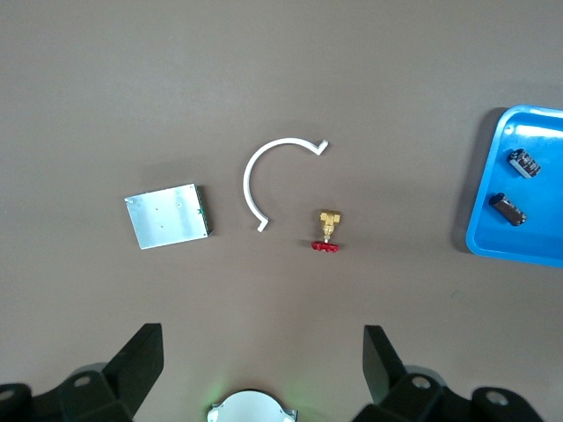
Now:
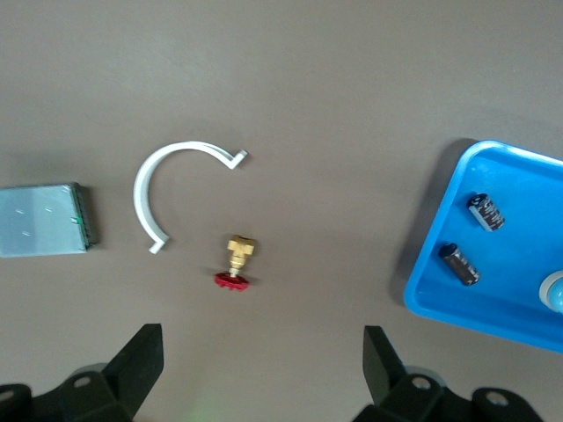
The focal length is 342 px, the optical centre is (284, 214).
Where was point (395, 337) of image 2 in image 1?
[461, 279]
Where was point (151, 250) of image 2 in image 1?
[258, 229]
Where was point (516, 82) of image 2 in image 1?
[534, 57]
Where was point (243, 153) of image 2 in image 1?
[325, 142]
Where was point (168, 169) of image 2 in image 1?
[265, 163]
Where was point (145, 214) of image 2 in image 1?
[250, 202]
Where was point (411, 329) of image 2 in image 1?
[473, 271]
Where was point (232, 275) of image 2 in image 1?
[326, 241]
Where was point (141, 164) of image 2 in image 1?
[244, 162]
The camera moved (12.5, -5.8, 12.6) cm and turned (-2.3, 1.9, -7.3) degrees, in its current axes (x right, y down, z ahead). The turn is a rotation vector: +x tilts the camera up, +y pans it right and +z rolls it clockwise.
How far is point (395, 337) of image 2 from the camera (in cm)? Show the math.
Same point in image 1: (461, 279)
Lens distortion: small
Without the rotation = (461, 279) rotated by (2.3, -1.9, 7.3) degrees = (437, 285)
Parallax in y = 285 - 337 = -52 px
Pixels from centre = 285 - 214 = 71 px
Depth = (focal length · move down - pixels from centre · move ahead) / parallax = (342 · (-5.8) - 71 · 12.6) / (-52) = (-1983.6 - 894.6) / (-52) = -2878.2 / (-52) = 55.3 cm
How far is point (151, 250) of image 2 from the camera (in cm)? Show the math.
Same point in image 1: (258, 229)
Lens distortion: small
Without the rotation = (258, 229) rotated by (2.3, -1.9, 7.3) degrees = (246, 211)
Parallax in x = 246 - 151 = 95 px
Pixels from centre = 246 - 284 = -38 px
Depth = (focal length · move right - pixels from centre · move ahead) / parallax = (342 · 12.5 - (-38) · 12.6) / 95 = (4275 - (-478.8)) / 95 = 4753.8 / 95 = 50.0 cm
